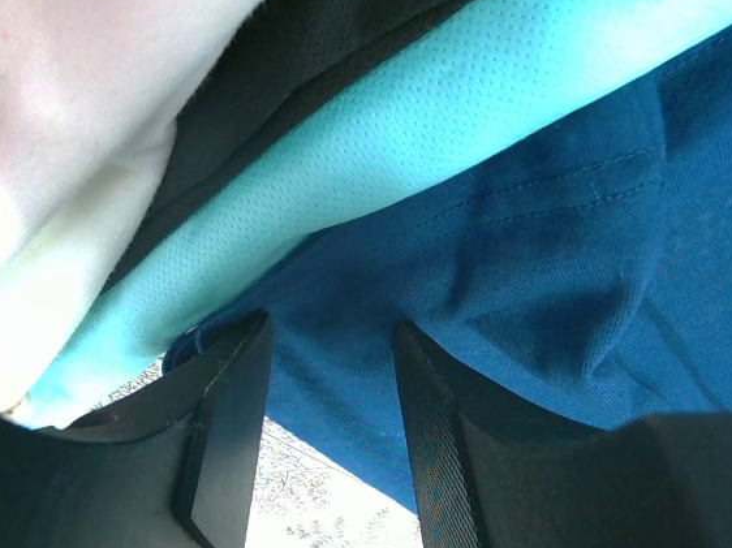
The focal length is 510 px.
| measured fingertip distance to the navy cloth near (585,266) (meters) | 0.070 |
